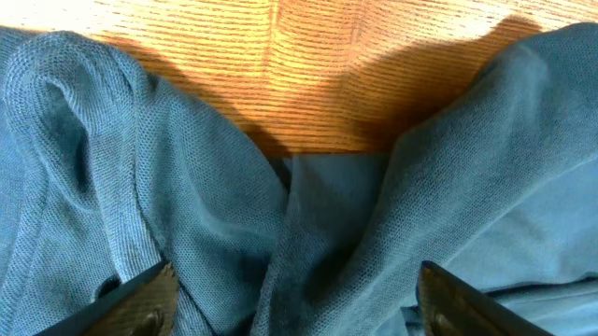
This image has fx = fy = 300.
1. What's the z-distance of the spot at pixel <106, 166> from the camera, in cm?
From the viewpoint of this photo, the spot at pixel <106, 166> is 10.9 centimetres away.
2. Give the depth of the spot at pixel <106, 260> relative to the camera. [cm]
The distance between the lens and the spot at pixel <106, 260> is 14.6 centimetres.
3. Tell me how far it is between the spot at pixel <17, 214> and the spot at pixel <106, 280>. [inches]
The estimated distance from the spot at pixel <106, 280> to the spot at pixel <17, 214> is 1.9 inches.
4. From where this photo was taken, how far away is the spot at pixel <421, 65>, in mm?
The distance between the lens and the spot at pixel <421, 65> is 146 millimetres.
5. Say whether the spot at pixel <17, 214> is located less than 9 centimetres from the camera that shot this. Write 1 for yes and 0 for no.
0
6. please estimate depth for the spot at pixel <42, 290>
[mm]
The spot at pixel <42, 290> is at a depth of 142 millimetres.
